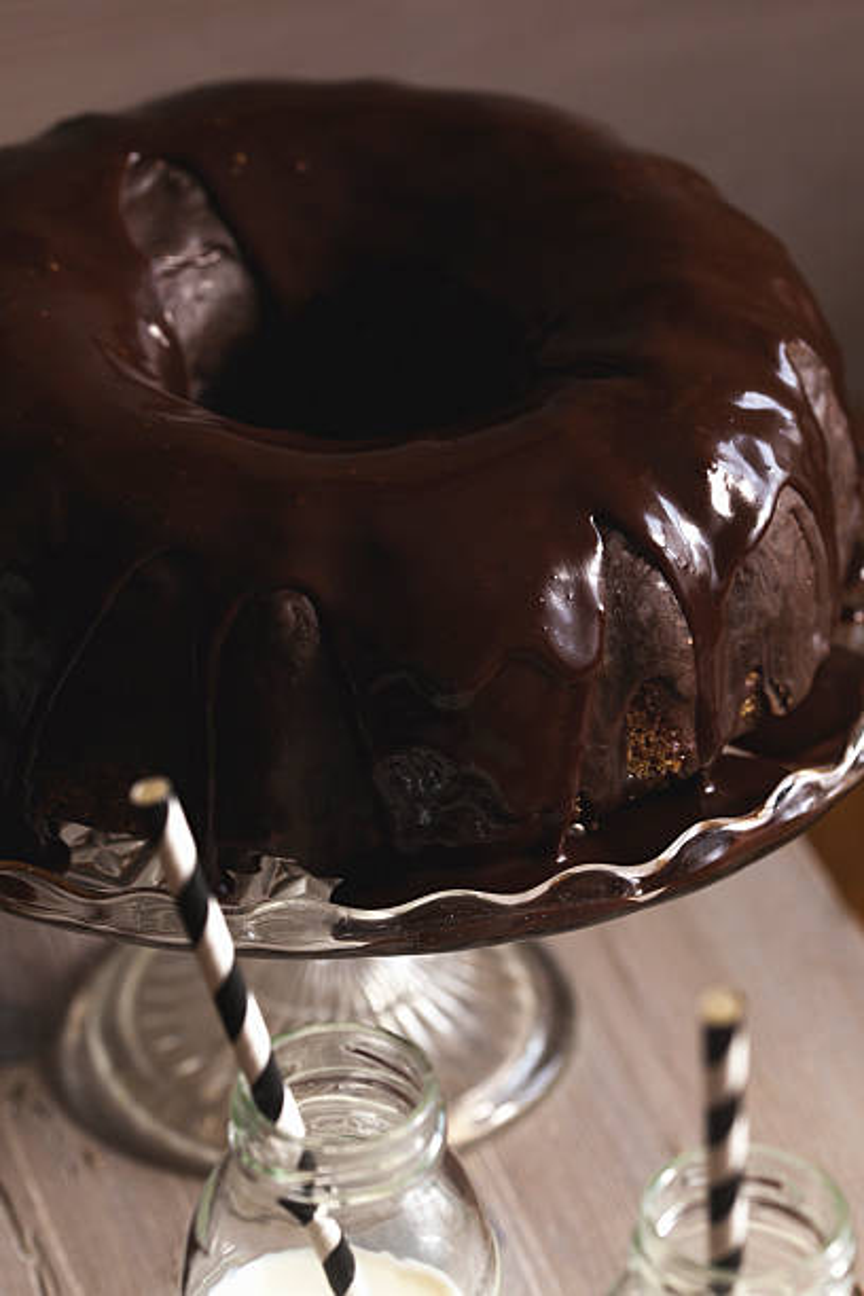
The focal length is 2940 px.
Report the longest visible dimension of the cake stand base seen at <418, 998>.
15.1 cm
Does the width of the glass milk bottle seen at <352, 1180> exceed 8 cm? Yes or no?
no
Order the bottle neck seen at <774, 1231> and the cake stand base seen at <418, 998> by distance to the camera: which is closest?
the bottle neck
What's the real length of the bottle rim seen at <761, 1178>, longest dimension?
4.3 cm
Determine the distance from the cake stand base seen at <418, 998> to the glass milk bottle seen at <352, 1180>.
25.1 cm
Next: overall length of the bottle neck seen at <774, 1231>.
4.6 cm
